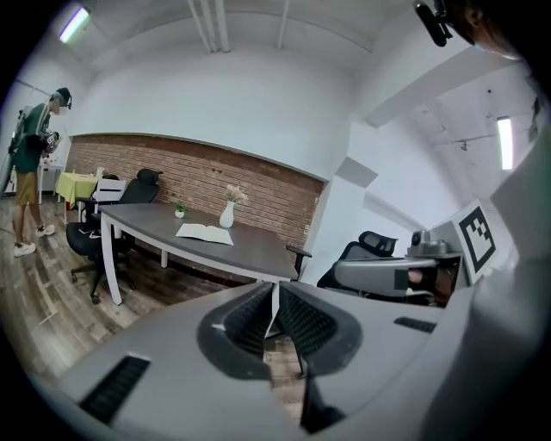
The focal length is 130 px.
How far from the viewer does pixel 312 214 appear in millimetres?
1388

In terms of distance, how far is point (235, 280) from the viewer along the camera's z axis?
137.5cm

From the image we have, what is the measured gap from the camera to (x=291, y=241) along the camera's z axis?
1.394 m

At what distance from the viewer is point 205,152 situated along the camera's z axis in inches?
46.24

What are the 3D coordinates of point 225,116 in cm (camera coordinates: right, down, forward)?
(-50.2, -102.0, 102.4)

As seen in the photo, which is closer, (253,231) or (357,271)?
(357,271)

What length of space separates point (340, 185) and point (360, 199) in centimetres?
28.1

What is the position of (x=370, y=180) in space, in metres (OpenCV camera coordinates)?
(0.960, -0.412, 1.128)

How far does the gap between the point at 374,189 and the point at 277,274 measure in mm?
1466

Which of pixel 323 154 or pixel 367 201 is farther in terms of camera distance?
pixel 367 201

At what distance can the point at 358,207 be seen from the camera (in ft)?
4.027

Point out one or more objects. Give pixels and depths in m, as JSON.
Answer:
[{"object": "book", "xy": [205, 231], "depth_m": 0.716}]

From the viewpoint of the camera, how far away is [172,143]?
43.50 inches

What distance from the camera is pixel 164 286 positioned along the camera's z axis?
3.184 ft

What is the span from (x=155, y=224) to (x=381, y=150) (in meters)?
1.967

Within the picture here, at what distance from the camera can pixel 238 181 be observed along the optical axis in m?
1.256

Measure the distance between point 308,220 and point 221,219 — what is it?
0.885 m

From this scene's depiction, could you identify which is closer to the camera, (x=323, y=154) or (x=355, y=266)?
(x=355, y=266)
